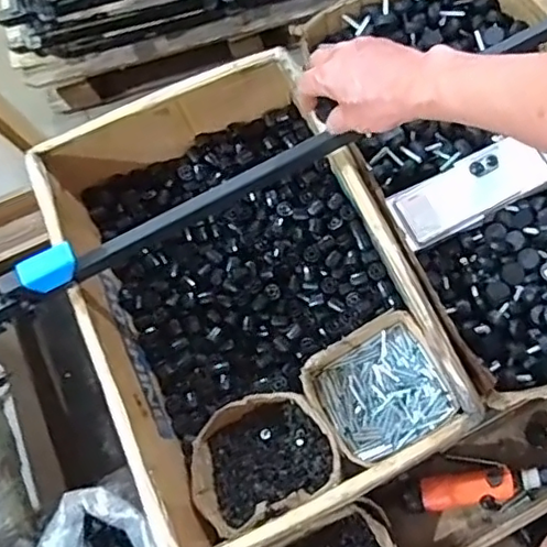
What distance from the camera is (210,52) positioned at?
1785mm

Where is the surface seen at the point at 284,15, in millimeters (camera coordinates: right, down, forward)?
(37, -725, 1749)

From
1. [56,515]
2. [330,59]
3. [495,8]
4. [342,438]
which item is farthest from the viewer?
[495,8]

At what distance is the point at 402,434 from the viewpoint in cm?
76.2

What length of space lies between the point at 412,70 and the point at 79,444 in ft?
2.205

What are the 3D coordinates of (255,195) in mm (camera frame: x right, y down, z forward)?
(-19, -108, 874)

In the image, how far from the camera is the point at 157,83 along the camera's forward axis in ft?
6.027

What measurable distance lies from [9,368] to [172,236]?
16.59 inches

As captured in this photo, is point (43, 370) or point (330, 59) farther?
point (43, 370)

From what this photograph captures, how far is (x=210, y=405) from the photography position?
82.2 cm

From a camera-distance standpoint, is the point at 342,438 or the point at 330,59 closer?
the point at 330,59

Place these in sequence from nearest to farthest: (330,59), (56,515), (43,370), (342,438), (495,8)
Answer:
(330,59)
(56,515)
(342,438)
(495,8)
(43,370)

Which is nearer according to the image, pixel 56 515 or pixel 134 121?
pixel 56 515

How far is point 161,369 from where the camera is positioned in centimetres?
84.1

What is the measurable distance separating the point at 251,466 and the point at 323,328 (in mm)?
186

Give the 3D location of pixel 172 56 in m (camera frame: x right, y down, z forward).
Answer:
(-0.269, -0.605, 1.791)

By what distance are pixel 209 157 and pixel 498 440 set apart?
0.552 meters

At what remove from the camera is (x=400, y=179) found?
33.41 inches

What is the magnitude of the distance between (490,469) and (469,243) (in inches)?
11.33

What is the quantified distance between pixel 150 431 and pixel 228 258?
24.5 cm

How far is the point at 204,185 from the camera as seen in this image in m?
0.899

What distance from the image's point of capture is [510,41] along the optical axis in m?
0.814

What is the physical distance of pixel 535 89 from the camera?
0.425 m
